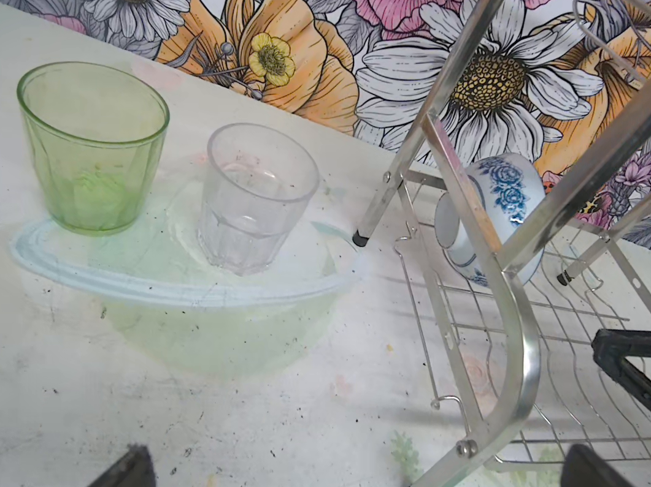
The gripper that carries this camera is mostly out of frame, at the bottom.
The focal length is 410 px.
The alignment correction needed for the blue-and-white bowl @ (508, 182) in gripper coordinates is 12.1 centimetres to the right and 2.4 centimetres down.
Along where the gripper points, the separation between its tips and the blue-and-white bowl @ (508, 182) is 25.0 centimetres.
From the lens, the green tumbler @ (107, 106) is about 30.2 centimetres away.
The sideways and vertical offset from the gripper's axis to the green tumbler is 18.1 centimetres to the left and 3.2 centimetres up.
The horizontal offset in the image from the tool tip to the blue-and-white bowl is 12.1 centimetres to the right.
